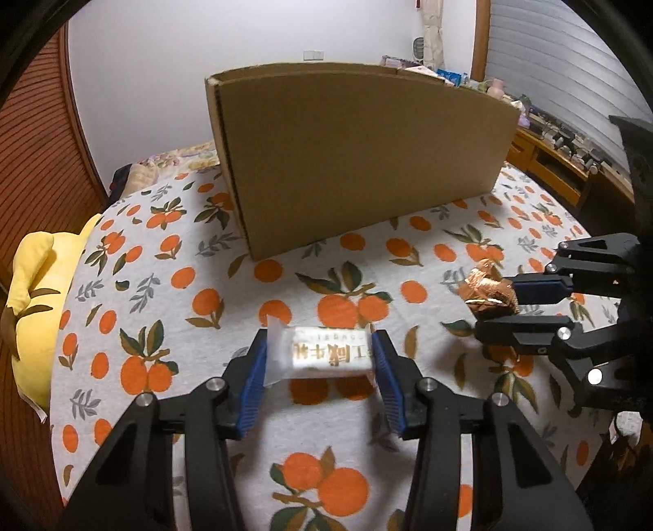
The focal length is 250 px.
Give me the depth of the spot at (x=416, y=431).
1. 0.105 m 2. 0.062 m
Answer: 2
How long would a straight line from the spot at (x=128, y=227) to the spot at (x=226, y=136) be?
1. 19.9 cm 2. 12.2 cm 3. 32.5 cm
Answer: 1
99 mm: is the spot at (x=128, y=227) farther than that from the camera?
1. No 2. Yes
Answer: 2
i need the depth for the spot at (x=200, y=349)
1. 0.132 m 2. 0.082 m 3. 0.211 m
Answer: 1
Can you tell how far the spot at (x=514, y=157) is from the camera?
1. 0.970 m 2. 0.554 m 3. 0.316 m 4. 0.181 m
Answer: 1
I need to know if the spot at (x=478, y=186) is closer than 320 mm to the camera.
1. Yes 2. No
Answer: 1
